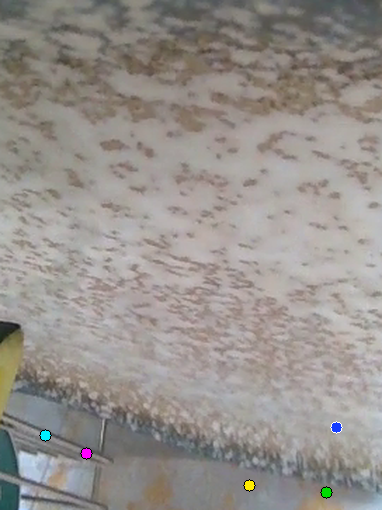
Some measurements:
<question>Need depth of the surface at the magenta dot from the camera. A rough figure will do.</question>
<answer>Its depth is about 0.33 m.</answer>
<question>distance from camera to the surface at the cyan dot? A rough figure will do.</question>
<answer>Roughly 0.32 m.</answer>
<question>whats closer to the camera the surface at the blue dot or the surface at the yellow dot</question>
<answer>I'd say the surface at the blue dot.</answer>
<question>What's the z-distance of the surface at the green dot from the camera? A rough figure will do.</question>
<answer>Somewhere near 0.33 m.</answer>
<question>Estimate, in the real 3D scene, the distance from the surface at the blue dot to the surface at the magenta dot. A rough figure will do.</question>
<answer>Roughly 0.15 m.</answer>
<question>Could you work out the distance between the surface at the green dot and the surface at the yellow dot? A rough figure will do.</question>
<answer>It comes to 0.06 m.</answer>
